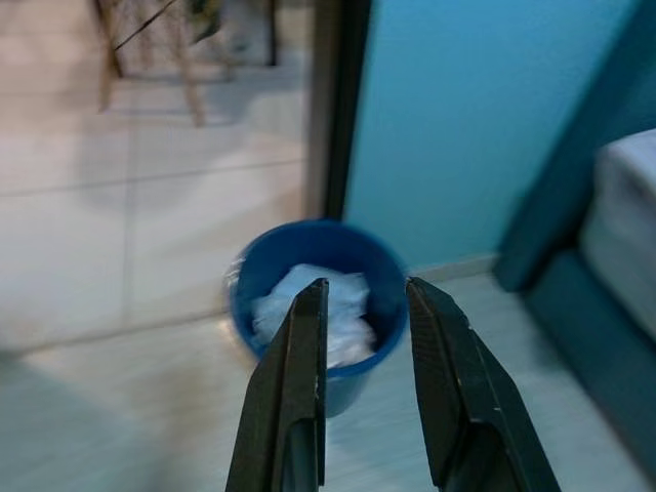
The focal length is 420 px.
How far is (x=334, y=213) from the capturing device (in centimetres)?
70.9

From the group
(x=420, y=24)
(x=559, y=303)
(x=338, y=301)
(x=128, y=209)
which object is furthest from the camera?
(x=128, y=209)

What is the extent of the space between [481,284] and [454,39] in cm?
56.7

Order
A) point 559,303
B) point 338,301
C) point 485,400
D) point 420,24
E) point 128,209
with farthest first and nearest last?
point 128,209, point 559,303, point 338,301, point 420,24, point 485,400

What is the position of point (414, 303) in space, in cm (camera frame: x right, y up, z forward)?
(2.1, -1.5, 10.0)

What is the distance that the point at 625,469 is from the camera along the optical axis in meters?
0.75

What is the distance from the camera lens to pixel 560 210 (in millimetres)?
746

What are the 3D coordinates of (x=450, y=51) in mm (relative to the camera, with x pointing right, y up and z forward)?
(156, 243, 530)

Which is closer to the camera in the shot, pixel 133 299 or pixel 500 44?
pixel 500 44

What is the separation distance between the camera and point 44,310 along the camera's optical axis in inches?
34.19

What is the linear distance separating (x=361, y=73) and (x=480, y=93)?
19.2 cm

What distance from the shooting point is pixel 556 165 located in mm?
730

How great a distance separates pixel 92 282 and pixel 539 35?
0.95 meters

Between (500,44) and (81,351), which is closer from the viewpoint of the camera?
(500,44)

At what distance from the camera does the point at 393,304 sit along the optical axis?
657mm

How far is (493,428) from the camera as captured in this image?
0.214 ft

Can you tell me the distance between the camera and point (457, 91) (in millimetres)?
579

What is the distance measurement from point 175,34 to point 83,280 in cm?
77.0

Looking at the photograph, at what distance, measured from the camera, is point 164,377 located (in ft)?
2.58

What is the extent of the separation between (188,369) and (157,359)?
69 mm

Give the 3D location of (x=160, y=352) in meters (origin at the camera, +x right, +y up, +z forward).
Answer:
(-0.332, -0.218, 0.819)

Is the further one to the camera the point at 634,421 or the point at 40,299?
the point at 40,299

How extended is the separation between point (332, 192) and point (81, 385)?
1.981 ft
